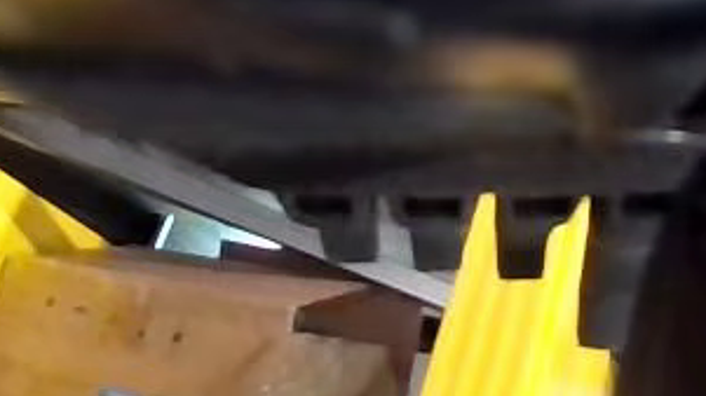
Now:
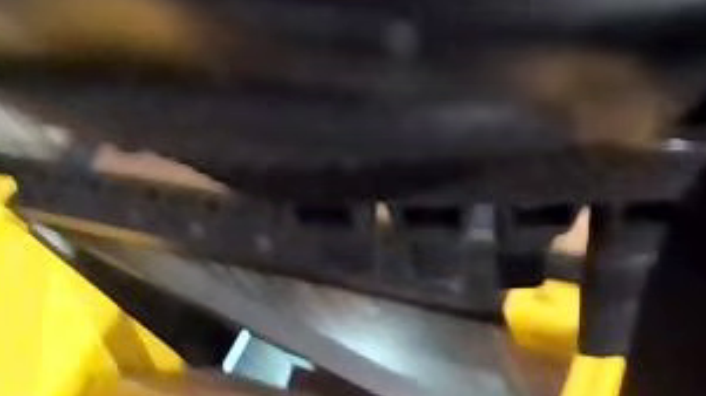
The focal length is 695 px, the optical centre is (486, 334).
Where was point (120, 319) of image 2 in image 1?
[28, 199]
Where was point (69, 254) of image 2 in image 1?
out of view
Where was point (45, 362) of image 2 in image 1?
out of view
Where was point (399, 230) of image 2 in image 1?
on the gripper
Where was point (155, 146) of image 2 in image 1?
on the gripper
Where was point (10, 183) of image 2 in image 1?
out of view
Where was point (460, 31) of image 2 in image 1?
on the gripper
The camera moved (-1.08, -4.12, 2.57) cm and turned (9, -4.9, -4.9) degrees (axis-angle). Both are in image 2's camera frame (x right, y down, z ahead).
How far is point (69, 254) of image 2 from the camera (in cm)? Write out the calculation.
Match in image 1: out of view, so can't triangulate
Depth by eye ≈ 59.7 cm
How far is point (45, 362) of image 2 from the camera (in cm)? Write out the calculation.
Match in image 1: out of view, so can't triangulate
Depth by eye ≈ 59.1 cm
